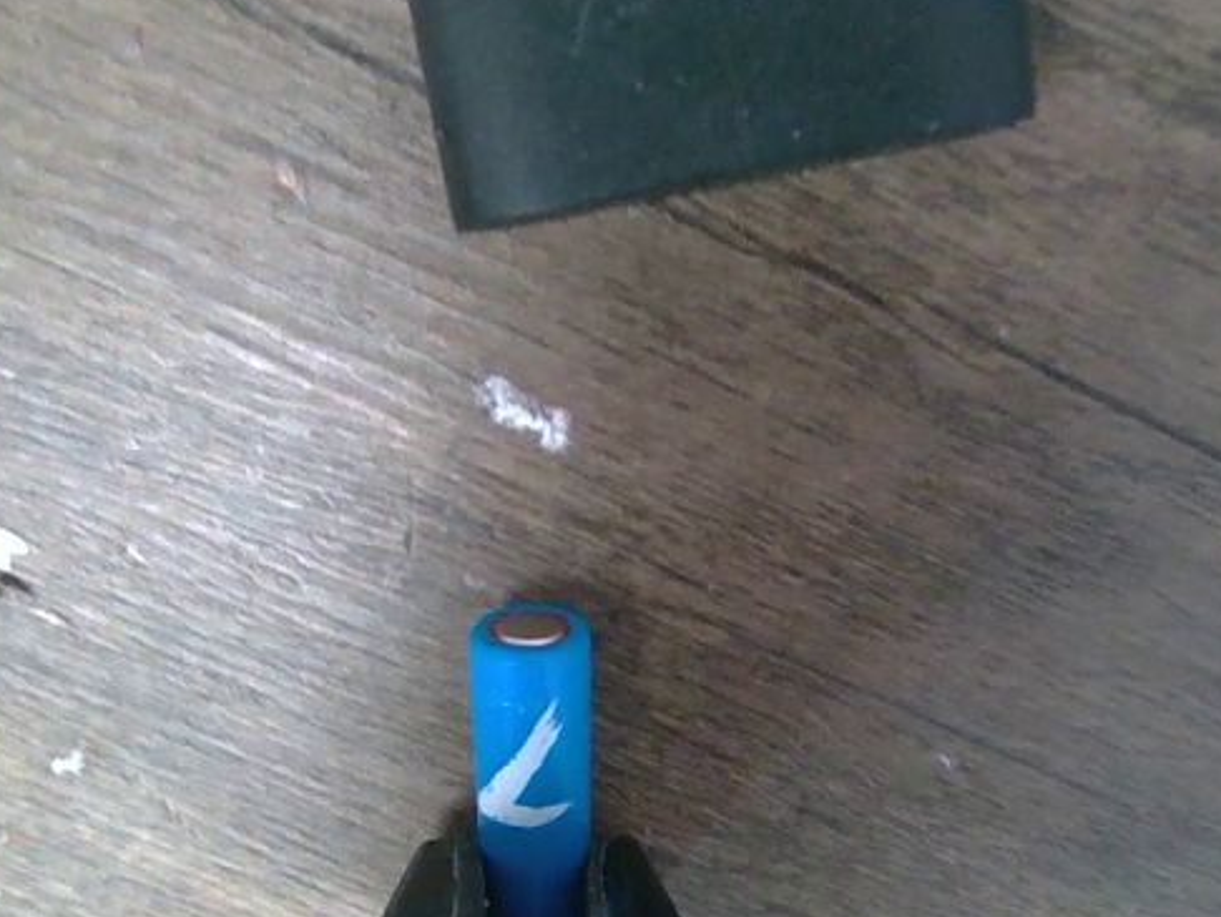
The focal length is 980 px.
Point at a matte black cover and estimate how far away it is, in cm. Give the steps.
Pixel: (599, 74)
Endpoints: (428, 85), (1031, 85)
Span in the image = 1031 - 428 = 603 px
Physical span ~ 3.9 cm
Depth = focal length * physical span / span in the image = 980 * 3.9 / 603 = 6.3 cm
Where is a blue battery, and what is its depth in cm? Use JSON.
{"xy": [531, 651], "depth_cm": 7.8}
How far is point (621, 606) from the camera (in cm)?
8.7
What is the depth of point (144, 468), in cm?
8.7
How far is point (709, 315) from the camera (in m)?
0.077
